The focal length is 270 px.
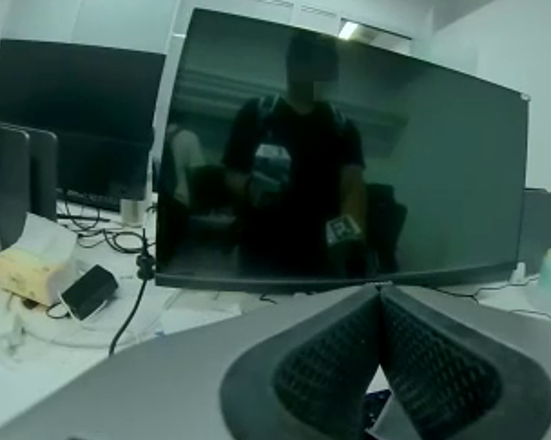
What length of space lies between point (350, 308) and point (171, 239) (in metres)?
0.33

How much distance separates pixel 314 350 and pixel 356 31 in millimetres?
3415

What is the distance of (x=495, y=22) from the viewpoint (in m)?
1.42

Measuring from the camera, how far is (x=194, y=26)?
329 mm

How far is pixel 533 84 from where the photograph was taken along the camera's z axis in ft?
3.76

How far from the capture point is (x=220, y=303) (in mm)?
481

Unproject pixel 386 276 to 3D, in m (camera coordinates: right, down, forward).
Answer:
(0.164, 0.092, 0.404)

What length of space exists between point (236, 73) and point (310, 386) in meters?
0.36

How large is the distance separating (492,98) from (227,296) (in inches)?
24.69

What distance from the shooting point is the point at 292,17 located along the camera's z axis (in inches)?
97.29

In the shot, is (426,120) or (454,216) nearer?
(426,120)

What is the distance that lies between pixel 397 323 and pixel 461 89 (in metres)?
0.44

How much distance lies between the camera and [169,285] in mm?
388

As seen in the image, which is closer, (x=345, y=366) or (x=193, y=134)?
(x=345, y=366)

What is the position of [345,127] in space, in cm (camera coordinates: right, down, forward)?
(9.2, -12.7, 35.7)

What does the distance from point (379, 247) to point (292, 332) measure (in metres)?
0.34

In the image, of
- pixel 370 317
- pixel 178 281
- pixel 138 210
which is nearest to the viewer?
pixel 370 317

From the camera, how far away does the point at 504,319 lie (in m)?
0.06

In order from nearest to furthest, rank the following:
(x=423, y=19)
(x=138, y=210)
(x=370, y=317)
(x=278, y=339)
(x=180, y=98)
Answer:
(x=278, y=339) < (x=370, y=317) < (x=180, y=98) < (x=138, y=210) < (x=423, y=19)

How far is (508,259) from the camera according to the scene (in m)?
0.42

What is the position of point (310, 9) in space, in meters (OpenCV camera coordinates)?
(0.226, -2.216, 2.417)

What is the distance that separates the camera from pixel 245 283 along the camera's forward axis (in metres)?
0.39

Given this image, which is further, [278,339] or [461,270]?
[461,270]
